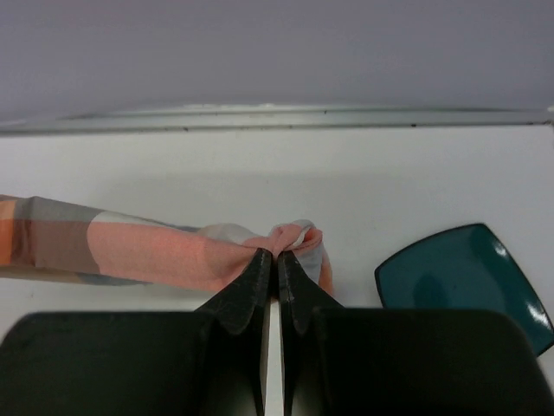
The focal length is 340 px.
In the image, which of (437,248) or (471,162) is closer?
(437,248)

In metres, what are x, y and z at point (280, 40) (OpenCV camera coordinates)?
(0.009, -0.212, 0.434)

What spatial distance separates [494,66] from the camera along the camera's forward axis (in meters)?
0.461

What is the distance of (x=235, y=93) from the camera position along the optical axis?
21.64 inches

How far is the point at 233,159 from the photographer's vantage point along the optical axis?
56.5 cm

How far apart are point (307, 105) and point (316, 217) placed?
0.634 ft

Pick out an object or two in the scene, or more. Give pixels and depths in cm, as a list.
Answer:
- plate [467, 282]: 45.1 cm

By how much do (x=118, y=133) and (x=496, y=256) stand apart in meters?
0.634

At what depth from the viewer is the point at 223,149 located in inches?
22.57

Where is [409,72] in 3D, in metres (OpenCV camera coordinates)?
(0.192, -0.191, 0.482)

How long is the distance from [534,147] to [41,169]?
82.1 centimetres

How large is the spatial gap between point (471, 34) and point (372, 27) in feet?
0.398

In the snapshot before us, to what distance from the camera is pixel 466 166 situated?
0.515 meters

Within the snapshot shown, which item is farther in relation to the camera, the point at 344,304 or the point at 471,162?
the point at 471,162

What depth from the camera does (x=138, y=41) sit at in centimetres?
44.4

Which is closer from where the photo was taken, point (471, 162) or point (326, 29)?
point (326, 29)

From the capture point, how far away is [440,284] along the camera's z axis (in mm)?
454

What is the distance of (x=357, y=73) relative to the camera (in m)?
0.489
